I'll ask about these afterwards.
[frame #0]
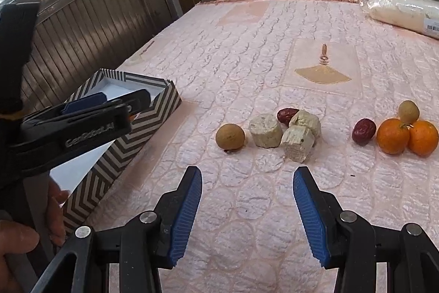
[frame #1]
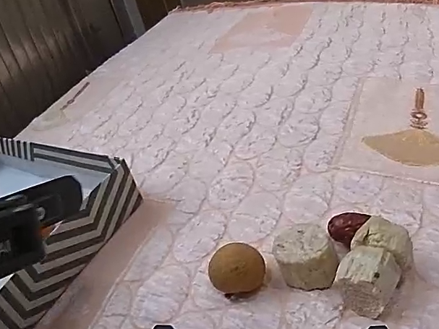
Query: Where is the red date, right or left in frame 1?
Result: right
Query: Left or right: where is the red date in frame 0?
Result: right
